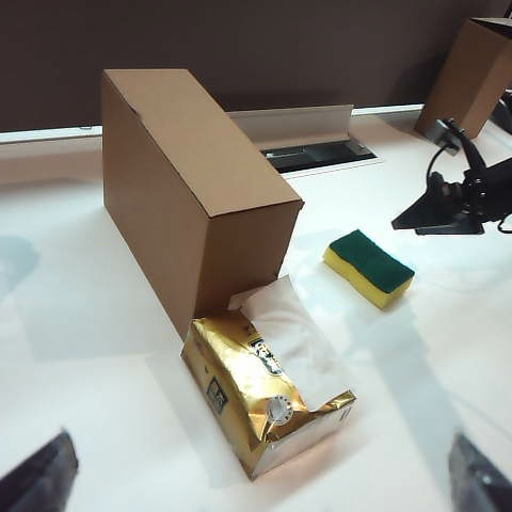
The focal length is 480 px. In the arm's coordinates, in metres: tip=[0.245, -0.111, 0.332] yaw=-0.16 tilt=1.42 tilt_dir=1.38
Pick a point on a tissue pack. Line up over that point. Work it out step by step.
Tissue pack: pixel (265, 389)
Spot straight below the gripper: below the picture
Gap right in the picture ≈ 0.026 m
Gap up in the picture ≈ 0.198 m
Picture right, in the arm's axes = (cos(yaw), sin(yaw)) = (cos(-0.16), sin(-0.16)) = (0.987, -0.159)
Picture up, in the arm's axes = (-sin(yaw), cos(yaw)) = (0.159, 0.987)
Move = gap right · picture right + gap up · picture up = 0.026 · (0.987, -0.159) + 0.198 · (0.159, 0.987) = (0.057, 0.191) m
New position = tip + move = (0.245, -0.111) + (0.057, 0.191) = (0.302, 0.080) m
Distance to move = √(0.057² + 0.191²) = 0.199 m
Lined up already (within 0.02 m)? 0.199 ≥ 0.02, so no
